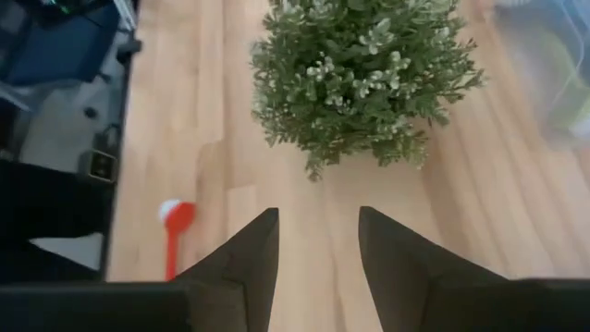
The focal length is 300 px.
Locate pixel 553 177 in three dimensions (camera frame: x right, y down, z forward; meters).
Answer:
(0.259, 0.011, 0.300)

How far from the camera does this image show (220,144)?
1.442 feet

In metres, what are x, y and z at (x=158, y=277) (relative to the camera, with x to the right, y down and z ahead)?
(-0.184, 0.151, 0.400)

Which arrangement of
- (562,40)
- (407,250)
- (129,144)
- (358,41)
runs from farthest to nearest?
(129,144) > (562,40) > (358,41) > (407,250)

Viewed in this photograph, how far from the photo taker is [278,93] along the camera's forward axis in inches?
8.70

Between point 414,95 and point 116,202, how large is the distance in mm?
458

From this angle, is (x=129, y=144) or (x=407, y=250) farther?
(x=129, y=144)

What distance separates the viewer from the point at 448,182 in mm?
329

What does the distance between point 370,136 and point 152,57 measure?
1.615 ft

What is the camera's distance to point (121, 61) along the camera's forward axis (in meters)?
0.58

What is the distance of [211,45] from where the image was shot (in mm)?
514

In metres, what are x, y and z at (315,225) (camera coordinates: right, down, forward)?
(0.025, 0.071, 0.358)

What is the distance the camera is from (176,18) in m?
0.57

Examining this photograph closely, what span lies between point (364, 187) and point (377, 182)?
16mm

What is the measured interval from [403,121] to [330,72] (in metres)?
0.07

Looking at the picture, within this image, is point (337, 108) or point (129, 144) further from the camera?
point (129, 144)

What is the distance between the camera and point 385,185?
34.9 centimetres

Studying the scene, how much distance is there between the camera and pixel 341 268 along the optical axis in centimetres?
33.3

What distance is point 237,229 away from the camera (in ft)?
1.27

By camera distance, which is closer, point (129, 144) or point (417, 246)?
point (417, 246)

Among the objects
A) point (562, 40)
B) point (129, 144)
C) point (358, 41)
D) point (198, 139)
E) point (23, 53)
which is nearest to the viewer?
point (358, 41)

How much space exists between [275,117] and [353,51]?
7.8 cm

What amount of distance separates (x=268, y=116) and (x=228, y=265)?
18.1cm
